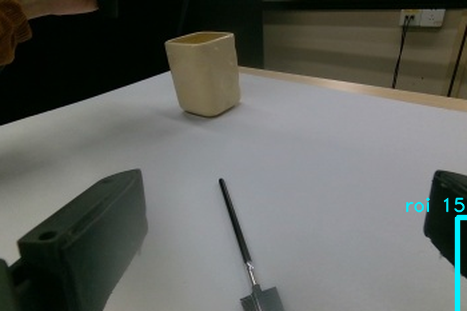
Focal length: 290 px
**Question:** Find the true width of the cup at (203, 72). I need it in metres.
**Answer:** 0.101

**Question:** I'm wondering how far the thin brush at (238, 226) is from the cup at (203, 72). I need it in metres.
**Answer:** 0.244

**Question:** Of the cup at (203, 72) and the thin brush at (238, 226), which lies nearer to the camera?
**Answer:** thin brush

